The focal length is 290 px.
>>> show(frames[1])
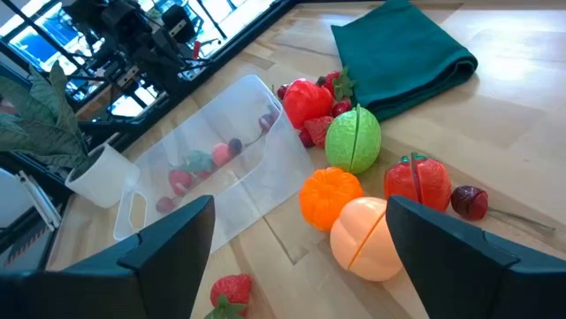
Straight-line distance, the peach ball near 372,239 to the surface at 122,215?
About 24.6 cm apart.
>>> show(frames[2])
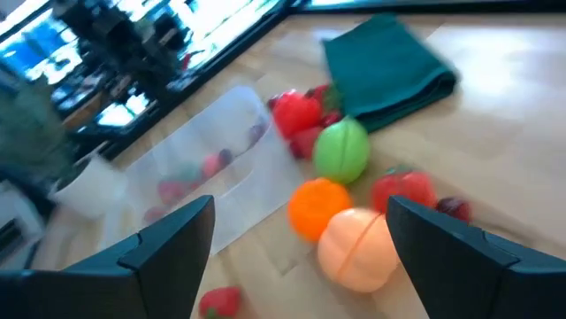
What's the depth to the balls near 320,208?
It's roughly 22.4 cm from the lens.
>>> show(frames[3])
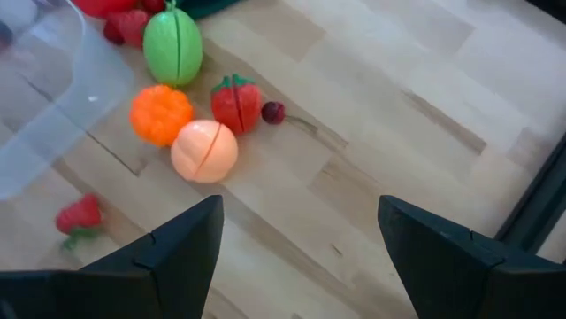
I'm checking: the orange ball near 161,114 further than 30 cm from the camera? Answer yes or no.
No.
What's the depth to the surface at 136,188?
Around 26.1 cm.
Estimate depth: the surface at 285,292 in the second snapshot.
About 22.7 cm.
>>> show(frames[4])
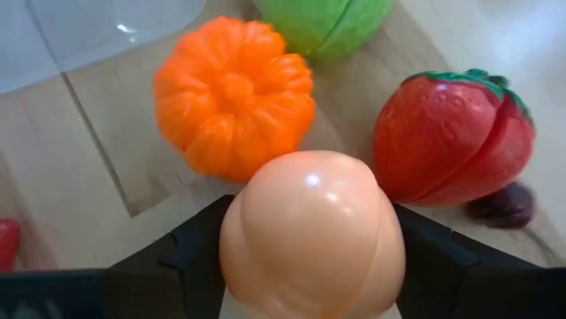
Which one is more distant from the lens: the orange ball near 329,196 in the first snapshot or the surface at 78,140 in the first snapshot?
The surface at 78,140 in the first snapshot is the farther one.
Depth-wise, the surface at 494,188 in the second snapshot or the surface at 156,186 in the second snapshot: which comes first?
The surface at 494,188 in the second snapshot.
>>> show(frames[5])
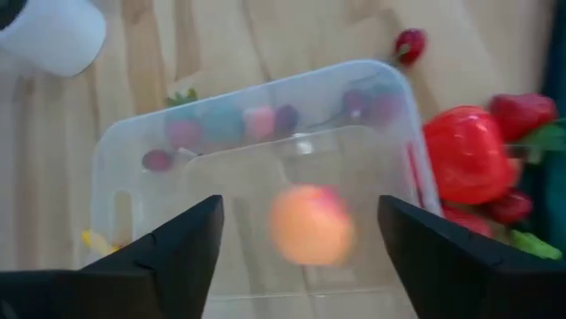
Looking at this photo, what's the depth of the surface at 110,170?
Roughly 19.5 cm.
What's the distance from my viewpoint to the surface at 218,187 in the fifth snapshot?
Its depth is about 24.7 cm.
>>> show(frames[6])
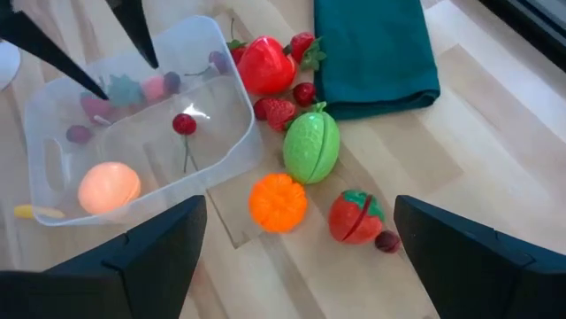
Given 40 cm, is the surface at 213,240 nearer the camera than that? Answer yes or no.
Yes.
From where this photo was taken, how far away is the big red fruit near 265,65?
Somewhere near 28.0 cm.
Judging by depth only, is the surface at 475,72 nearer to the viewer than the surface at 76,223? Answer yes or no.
No.
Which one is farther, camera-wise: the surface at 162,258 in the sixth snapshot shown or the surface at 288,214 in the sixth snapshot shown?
It would be the surface at 288,214 in the sixth snapshot shown.
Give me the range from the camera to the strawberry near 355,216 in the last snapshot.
Approximately 22.9 cm.
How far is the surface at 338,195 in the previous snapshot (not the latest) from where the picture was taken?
Roughly 21.7 cm from the viewpoint.
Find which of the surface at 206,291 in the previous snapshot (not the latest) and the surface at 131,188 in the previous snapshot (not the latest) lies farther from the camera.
Looks like the surface at 131,188 in the previous snapshot (not the latest).
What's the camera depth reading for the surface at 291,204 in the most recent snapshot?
Roughly 24.6 cm.
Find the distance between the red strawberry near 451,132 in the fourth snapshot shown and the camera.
Maybe 7.8 cm.
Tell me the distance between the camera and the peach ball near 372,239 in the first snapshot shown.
Depth: 17.0 cm.
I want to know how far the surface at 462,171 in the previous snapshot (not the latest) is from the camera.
It's roughly 16.1 cm from the lens.
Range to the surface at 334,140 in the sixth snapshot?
About 25.2 cm from the camera.
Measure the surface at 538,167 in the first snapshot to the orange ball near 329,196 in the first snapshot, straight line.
They're about 14.0 cm apart.
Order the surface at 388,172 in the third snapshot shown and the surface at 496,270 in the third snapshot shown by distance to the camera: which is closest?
It looks like the surface at 496,270 in the third snapshot shown is nearer.
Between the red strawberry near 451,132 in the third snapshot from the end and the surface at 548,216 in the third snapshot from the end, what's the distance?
It comes to 7.8 cm.
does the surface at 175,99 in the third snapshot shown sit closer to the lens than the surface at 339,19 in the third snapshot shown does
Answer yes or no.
Yes.
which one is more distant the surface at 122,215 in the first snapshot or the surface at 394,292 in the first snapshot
The surface at 122,215 in the first snapshot sits farther back.
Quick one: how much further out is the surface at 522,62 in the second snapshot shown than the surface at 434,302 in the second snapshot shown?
Approximately 17.9 cm.
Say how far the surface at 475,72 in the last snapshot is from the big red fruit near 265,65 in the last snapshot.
roughly 21.4 cm
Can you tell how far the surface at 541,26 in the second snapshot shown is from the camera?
It's 27.8 cm away.
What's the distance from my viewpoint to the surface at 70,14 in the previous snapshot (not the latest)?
Maybe 28.9 cm.
